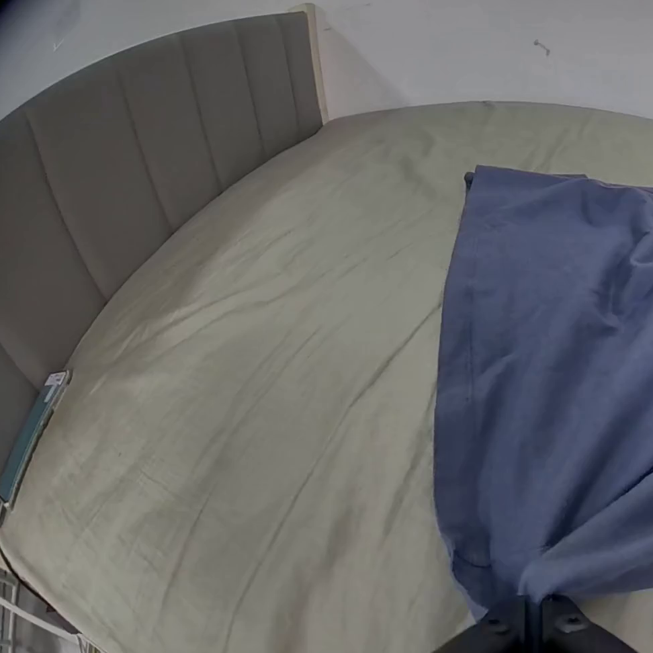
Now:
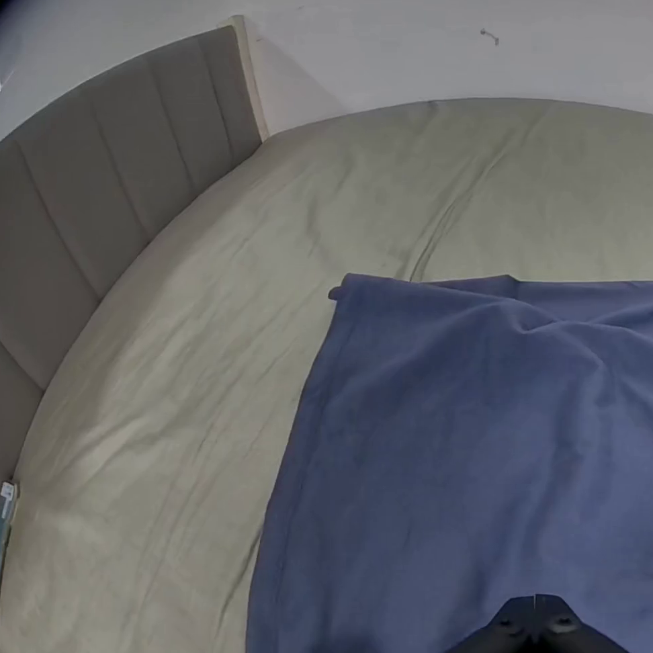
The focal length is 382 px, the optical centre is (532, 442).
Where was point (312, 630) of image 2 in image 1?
[456, 414]
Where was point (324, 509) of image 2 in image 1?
[465, 334]
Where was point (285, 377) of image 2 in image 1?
[414, 259]
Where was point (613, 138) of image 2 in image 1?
out of view
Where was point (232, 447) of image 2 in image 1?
[364, 299]
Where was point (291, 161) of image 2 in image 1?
[366, 136]
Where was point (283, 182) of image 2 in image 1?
[366, 148]
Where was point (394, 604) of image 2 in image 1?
[537, 392]
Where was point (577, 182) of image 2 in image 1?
[631, 167]
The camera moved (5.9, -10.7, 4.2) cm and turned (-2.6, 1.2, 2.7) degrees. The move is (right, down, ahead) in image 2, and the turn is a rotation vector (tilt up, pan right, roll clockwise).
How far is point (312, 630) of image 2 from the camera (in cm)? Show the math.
Same point in image 1: (456, 414)
Lens distortion: too large to triangulate
Estimated depth ≈ 14.4 cm
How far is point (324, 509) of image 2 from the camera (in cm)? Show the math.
Same point in image 1: (465, 334)
Lens distortion: too large to triangulate
Estimated depth ≈ 17.5 cm
